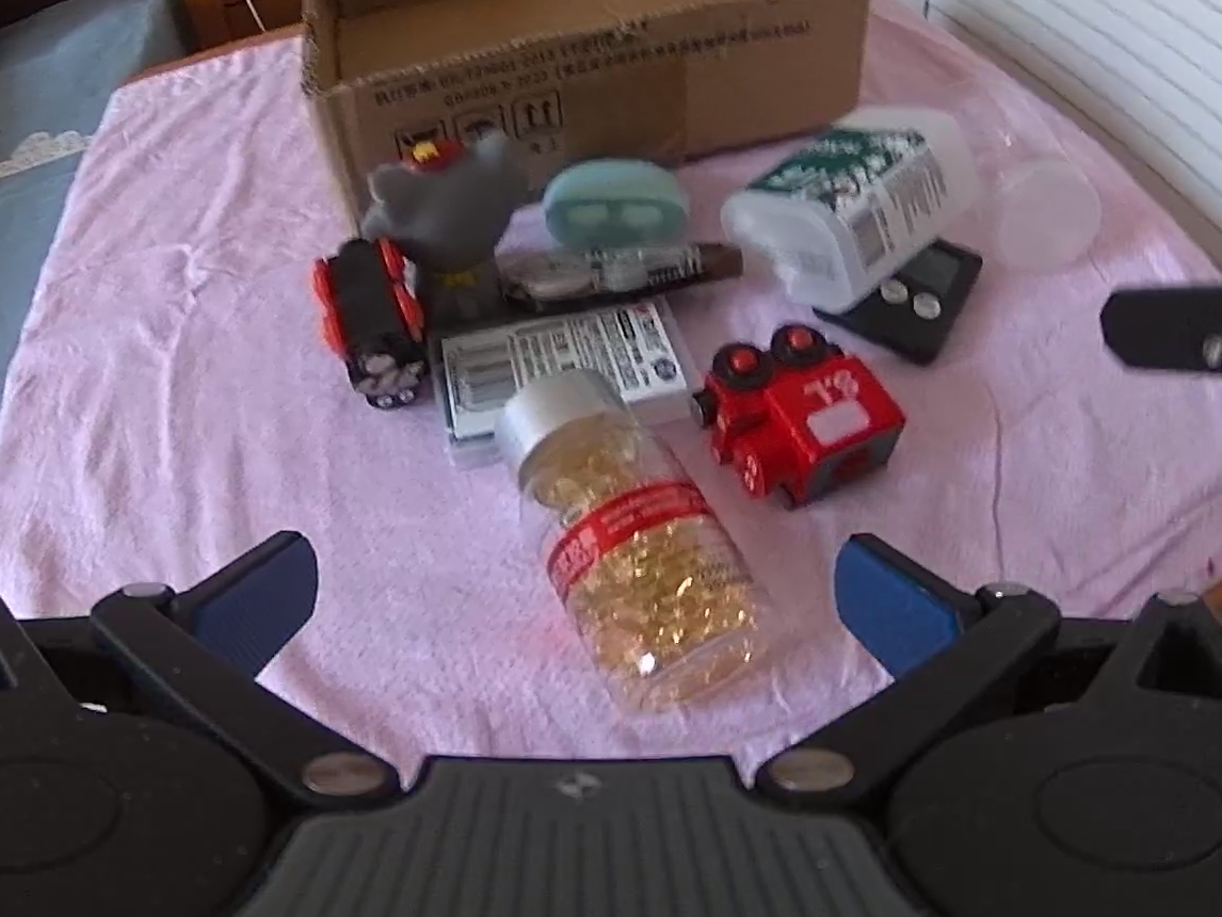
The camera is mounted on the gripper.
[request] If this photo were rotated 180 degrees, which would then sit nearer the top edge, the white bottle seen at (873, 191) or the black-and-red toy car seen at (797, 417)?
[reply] the black-and-red toy car
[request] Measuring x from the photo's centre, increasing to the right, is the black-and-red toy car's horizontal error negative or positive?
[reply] positive
